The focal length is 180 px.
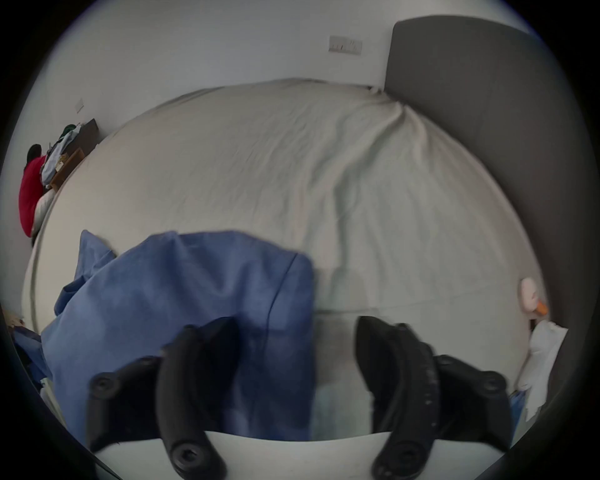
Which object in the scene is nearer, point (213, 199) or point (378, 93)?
point (213, 199)

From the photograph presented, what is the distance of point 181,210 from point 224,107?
0.34 meters

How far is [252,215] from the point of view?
0.14m

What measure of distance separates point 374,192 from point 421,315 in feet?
0.38

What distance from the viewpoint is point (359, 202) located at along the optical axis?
0.15 m

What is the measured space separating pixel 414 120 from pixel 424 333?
44.3 cm

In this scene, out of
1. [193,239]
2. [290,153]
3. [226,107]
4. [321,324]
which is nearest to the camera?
[321,324]

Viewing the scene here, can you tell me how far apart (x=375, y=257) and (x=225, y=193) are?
5.73 inches

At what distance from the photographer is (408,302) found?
0.10 m

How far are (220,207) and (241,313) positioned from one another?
9.6cm

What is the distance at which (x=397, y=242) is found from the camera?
13.0 cm

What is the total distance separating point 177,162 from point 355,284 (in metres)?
0.27

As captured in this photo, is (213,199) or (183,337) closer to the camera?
(183,337)

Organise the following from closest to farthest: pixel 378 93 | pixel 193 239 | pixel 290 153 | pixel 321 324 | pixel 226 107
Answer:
pixel 321 324, pixel 193 239, pixel 290 153, pixel 226 107, pixel 378 93

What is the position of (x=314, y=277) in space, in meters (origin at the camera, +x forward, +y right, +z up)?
(0.115, 0.009, -0.024)

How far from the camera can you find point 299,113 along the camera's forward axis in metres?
0.27

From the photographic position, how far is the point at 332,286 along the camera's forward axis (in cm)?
11.3

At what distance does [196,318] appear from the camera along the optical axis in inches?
3.99

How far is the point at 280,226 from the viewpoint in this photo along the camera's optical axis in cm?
13.8

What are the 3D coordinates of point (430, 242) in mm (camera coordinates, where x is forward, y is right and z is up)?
(129, 115, -1)

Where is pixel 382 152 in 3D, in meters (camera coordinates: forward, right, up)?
(0.200, 0.108, 0.116)

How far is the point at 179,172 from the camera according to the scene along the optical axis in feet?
0.60

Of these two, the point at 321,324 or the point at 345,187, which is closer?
the point at 321,324
